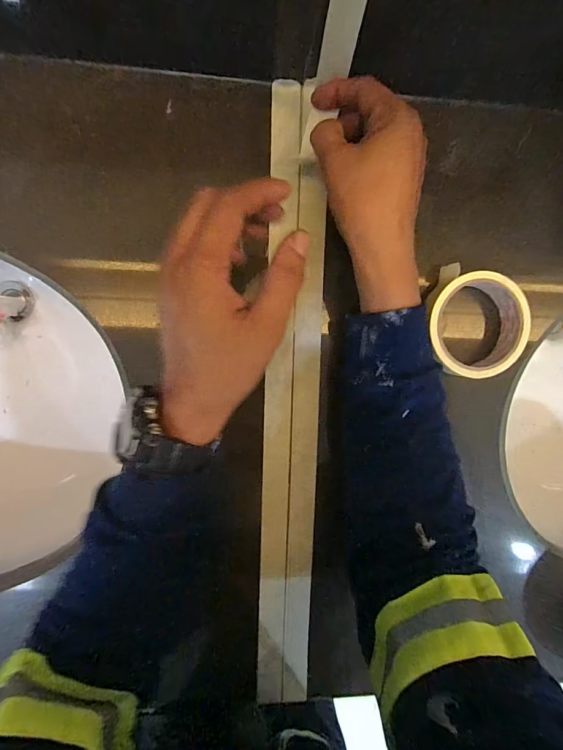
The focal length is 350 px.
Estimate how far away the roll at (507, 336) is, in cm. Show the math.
Edges: (478, 270), (478, 379)
Real size ≈ 9.9 cm
Size in the image = 379 − 270 = 109 px
Depth = focal length × real size ÷ size in the image = 350 × 9.9 ÷ 109 = 31.8 cm
